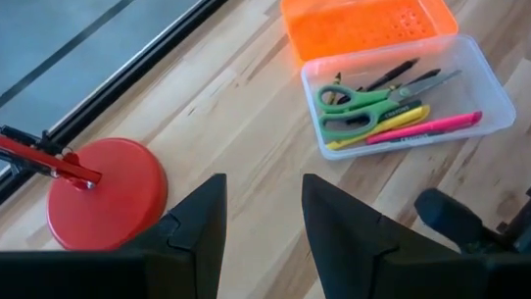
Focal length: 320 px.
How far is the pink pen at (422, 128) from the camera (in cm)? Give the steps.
Actual size ≈ 13.8 cm
Edge pixels: (366, 140), (481, 117)
Apparent size = √((481 - 366)² + (140 - 117)²) = 117 px
Distance = focal length · actual size / apparent size = 320 · 13.8 / 117 = 37.7 cm
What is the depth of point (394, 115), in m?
0.384
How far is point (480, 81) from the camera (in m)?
0.379
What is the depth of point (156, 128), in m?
0.443
